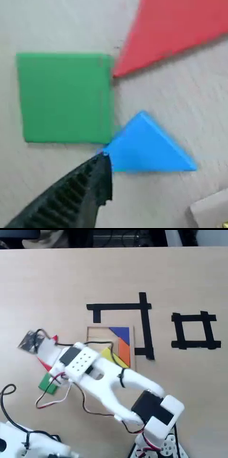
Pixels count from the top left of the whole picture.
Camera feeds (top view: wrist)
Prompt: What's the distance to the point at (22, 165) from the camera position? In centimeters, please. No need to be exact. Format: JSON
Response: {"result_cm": 15}

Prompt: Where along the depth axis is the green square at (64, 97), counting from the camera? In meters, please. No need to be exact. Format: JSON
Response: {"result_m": 0.14}

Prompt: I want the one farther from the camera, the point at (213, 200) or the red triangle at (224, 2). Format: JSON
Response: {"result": "point at (213, 200)"}

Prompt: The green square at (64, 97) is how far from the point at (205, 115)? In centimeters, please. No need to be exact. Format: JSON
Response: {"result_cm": 6}

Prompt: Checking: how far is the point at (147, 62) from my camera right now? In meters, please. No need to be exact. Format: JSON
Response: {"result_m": 0.13}

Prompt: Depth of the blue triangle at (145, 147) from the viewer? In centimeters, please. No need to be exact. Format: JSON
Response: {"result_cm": 14}

